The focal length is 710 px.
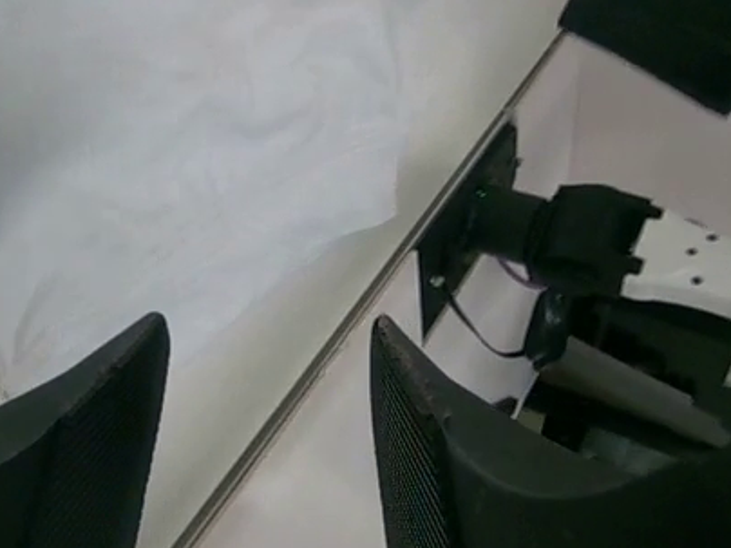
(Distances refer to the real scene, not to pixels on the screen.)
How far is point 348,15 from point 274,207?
4.59 inches

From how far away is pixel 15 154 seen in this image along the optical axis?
237 mm

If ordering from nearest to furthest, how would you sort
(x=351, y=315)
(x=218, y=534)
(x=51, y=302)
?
(x=51, y=302)
(x=218, y=534)
(x=351, y=315)

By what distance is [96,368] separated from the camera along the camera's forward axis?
10.9 cm

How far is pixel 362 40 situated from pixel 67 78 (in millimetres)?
213

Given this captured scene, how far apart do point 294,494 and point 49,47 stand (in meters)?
0.363

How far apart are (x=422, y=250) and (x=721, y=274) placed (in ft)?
0.709

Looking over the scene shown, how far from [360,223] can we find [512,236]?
0.599 feet

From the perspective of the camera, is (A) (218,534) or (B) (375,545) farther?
(B) (375,545)

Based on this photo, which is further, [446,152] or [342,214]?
[446,152]

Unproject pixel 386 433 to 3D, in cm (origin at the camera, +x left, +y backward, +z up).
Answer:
(-0.3, -11.8, -2.6)

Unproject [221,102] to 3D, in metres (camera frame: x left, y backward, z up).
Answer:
(0.067, -0.323, 0.080)

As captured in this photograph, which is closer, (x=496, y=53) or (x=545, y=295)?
(x=496, y=53)

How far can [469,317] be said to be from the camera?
0.758 meters

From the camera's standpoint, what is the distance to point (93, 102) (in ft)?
0.852

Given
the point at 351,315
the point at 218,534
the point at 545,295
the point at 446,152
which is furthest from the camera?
the point at 545,295

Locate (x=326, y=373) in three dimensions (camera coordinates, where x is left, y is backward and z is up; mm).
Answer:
(28, -493, -68)

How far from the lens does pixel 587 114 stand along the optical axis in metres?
0.869

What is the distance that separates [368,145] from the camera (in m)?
0.461

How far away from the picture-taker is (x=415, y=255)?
56.9 cm

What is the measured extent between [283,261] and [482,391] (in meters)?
0.546

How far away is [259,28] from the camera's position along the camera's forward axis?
331 millimetres

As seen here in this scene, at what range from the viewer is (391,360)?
11.7 centimetres
